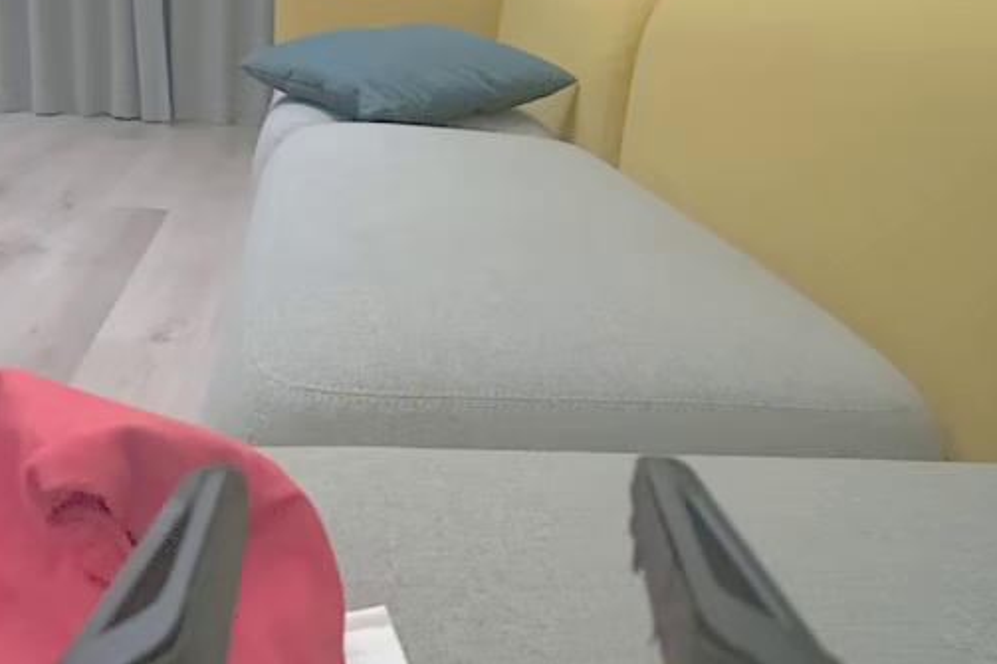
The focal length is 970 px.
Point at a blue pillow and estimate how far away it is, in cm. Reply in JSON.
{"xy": [383, 74], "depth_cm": 167.9}
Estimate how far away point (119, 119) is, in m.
3.570
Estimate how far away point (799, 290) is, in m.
1.036
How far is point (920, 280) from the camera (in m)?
0.831
